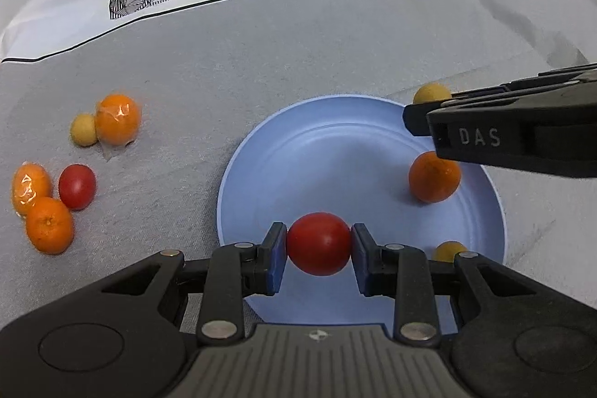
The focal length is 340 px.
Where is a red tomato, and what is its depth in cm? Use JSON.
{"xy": [318, 240], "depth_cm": 13.9}
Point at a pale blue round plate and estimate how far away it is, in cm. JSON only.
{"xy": [341, 155], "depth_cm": 25.8}
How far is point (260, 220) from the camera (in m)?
0.22
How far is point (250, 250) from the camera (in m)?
0.11
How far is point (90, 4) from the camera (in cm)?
33.8
